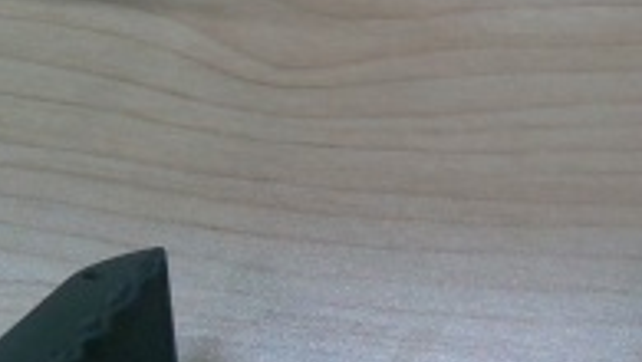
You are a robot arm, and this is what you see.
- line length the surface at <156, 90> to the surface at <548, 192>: 7.3 centimetres
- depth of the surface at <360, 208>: 11.9 centimetres
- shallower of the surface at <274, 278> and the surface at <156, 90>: the surface at <274, 278>
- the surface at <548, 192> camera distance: 11.8 centimetres
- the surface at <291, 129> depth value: 13.0 centimetres
